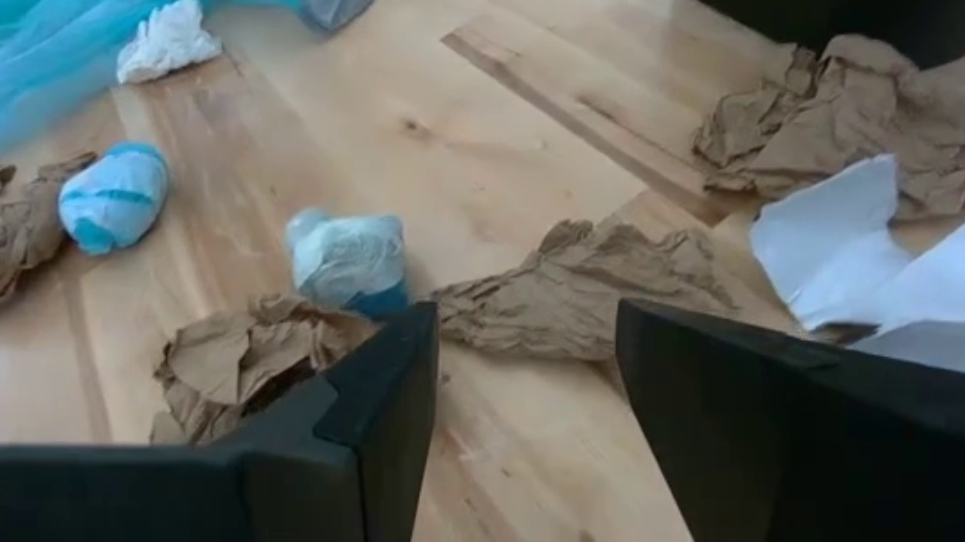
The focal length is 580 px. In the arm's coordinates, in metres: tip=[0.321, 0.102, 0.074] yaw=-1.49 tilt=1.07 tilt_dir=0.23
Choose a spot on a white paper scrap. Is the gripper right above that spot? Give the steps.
White paper scrap: at (848, 280)
Going straight down, the gripper lands at: (587, 462)
Gap right in the picture ≈ 0.089 m
Gap up in the picture ≈ 0.049 m
Picture right, in the arm's axes = (cos(yaw), sin(yaw)) = (cos(-1.49), sin(-1.49)) = (0.081, -0.997)
Picture up, in the arm's axes = (-sin(yaw), cos(yaw)) = (0.997, 0.081)
Move = gap right × picture right + gap up × picture up = 0.089 × (0.081, -0.997) + 0.049 × (0.997, 0.081) = (0.056, -0.085) m
Goal = tip + move = (0.321, 0.102) + (0.056, -0.085) = (0.377, 0.017) m
Distance to move = √(0.056² + (-0.085)²) = 0.102 m
Lined up (within 0.02 m)? 0.102 ≥ 0.02, so no
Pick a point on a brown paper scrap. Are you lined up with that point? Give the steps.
Brown paper scrap: at (11, 238)
Going straight down, the gripper lands at: (587, 462)
Gap right in the picture ≈ -0.254 m
Gap up in the picture ≈ 0.113 m
Picture right, in the arm's axes = (cos(yaw), sin(yaw)) = (cos(-1.49), sin(-1.49)) = (0.081, -0.997)
Picture up, in the arm's axes = (-sin(yaw), cos(yaw)) = (0.997, 0.081)
Move = gap right × picture right + gap up × picture up = -0.254 × (0.081, -0.997) + 0.113 × (0.997, 0.081) = (0.092, 0.262) m
Goal = tip + move = (0.321, 0.102) + (0.092, 0.262) = (0.413, 0.364) m
Distance to move = √(0.092² + 0.262²) = 0.278 m
Lined up (within 0.02 m)? 0.278 ≥ 0.02, so no
